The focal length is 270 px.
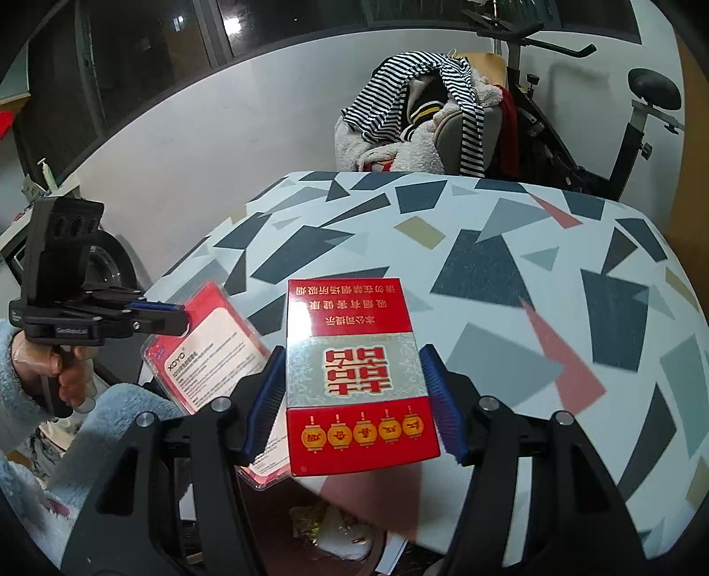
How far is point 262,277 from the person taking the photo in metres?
0.396

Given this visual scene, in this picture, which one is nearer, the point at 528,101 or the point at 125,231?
the point at 528,101

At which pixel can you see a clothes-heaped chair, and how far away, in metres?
(426, 120), 0.672 metres

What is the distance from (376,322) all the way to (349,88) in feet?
4.044

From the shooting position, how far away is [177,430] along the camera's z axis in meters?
0.064

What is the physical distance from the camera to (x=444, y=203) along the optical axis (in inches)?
17.53

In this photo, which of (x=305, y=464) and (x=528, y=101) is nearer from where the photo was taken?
(x=305, y=464)

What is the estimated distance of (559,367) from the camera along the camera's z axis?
185 mm

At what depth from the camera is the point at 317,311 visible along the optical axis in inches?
4.71

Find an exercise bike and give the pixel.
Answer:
(627,157)

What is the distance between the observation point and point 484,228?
1.195ft

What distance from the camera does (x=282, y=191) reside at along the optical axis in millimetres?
664

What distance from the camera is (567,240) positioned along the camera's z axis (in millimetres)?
300

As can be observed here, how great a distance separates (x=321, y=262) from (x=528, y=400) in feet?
1.023

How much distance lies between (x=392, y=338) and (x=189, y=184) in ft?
4.246

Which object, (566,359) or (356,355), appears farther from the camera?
(566,359)

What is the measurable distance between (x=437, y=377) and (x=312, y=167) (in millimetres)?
1246

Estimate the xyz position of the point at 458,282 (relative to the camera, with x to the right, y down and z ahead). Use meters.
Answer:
(0.119, -0.002, 0.297)

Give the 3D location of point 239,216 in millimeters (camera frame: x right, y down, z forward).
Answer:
(-283, -166, 610)
